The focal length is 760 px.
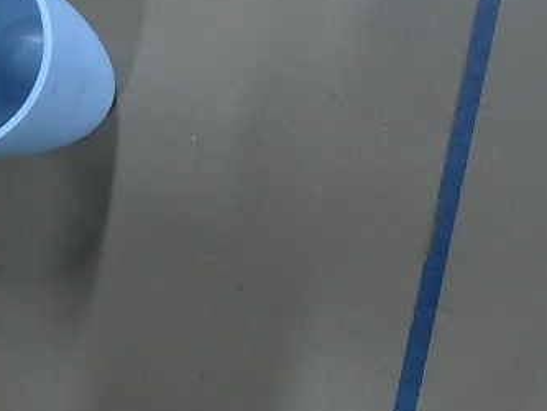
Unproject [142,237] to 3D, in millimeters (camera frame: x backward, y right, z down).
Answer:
(-364, -62, 15)

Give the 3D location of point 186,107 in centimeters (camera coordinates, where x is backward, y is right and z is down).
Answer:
(-36.0, -4.1, -4.6)

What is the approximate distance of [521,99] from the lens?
1.121 feet

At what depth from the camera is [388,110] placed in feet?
1.145

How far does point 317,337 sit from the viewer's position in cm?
35.5

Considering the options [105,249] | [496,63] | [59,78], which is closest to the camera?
[59,78]

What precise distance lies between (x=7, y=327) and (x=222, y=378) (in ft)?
0.346

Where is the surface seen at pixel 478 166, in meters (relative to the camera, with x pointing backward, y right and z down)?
(-0.344, 0.095, -0.018)

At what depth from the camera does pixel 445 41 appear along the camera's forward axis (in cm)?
34.5

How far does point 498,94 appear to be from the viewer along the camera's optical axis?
1.124ft

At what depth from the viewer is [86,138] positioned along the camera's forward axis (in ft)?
1.203

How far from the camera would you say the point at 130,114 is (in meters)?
0.364

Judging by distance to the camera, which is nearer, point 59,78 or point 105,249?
point 59,78

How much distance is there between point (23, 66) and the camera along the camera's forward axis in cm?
36.5

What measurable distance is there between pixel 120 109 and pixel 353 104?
0.111 m

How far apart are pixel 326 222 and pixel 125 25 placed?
0.438ft

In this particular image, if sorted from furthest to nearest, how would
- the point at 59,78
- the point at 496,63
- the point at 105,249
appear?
the point at 105,249
the point at 496,63
the point at 59,78

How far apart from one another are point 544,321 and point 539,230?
0.041 meters

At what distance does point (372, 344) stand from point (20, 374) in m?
0.167

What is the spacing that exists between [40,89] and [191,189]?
0.111 metres

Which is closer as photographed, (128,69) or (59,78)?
(59,78)

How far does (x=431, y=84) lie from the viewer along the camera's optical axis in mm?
346
